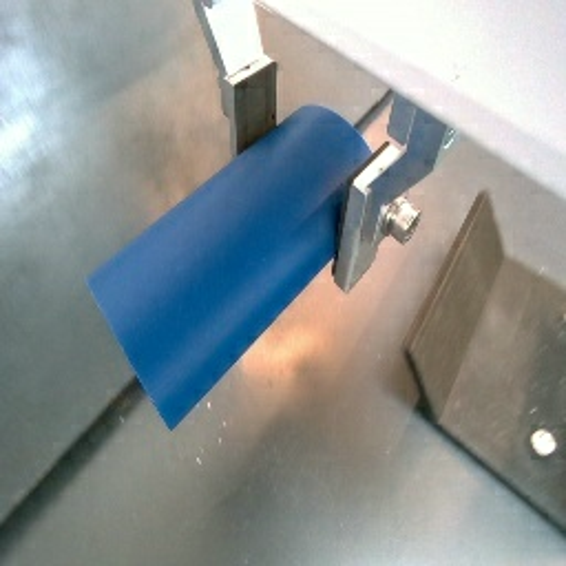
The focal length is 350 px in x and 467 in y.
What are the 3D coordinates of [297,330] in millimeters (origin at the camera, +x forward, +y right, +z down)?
(227, 14, 22)

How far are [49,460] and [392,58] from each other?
0.205 m

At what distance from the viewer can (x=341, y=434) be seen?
0.635 feet

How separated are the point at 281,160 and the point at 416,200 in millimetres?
191

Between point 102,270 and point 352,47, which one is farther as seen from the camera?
point 102,270

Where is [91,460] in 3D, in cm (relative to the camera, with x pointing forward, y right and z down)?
(18.8, -10.1, 7.2)

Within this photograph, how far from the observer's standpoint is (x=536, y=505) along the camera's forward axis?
16.9 cm

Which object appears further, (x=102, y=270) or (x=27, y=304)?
(x=27, y=304)

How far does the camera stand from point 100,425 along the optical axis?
0.196 m

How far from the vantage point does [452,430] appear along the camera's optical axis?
0.186m

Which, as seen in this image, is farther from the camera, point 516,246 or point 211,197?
point 516,246

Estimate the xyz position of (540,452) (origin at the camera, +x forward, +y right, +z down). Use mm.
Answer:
(175, 135, 64)

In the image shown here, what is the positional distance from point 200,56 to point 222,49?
0.400ft

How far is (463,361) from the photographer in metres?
0.205

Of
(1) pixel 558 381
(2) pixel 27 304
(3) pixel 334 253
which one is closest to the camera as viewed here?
(3) pixel 334 253

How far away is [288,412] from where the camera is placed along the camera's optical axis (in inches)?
7.89

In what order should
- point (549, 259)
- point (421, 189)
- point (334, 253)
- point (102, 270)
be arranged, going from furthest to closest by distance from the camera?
1. point (421, 189)
2. point (549, 259)
3. point (334, 253)
4. point (102, 270)

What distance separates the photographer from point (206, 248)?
0.114m

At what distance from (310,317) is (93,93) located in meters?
0.168

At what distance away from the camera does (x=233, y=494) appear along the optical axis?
0.179 meters

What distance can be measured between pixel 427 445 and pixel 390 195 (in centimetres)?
12.3

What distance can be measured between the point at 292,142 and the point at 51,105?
145mm

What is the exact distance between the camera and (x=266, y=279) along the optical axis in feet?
0.392
